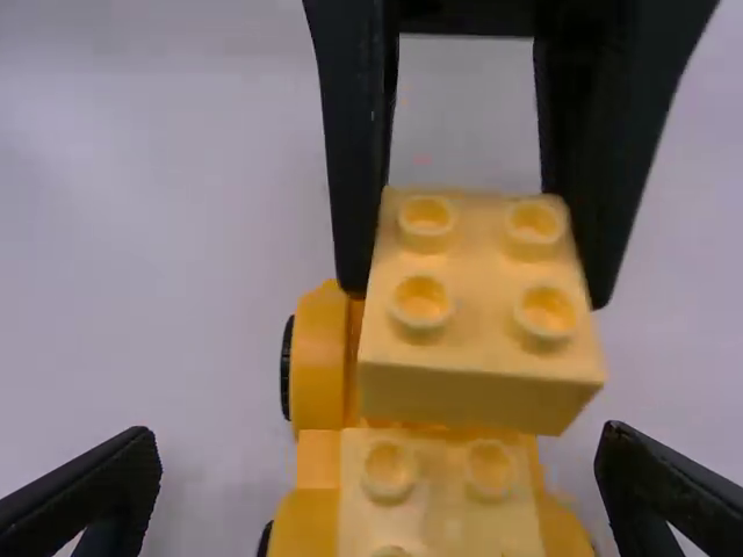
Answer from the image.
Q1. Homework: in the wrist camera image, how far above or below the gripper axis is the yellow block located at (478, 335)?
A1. 0.037 m up

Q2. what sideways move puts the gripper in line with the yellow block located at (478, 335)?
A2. 0.015 m to the right

